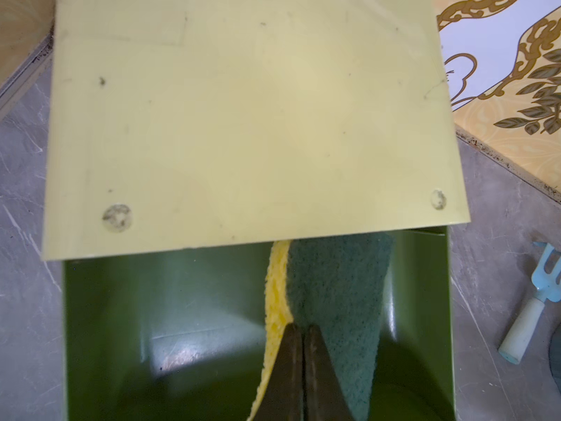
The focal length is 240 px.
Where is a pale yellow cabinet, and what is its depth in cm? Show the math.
Position in the image: (251, 120)
Edges: (49, 130), (454, 130)
Size in the image = 454 - 49 = 405 px
Actual size ≈ 17.9 cm
Depth = focal length · actual size / size in the image = 240 · 17.9 / 405 = 10.6 cm
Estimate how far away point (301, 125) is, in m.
0.106
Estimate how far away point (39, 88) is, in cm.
28.5
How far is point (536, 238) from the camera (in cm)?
42.8
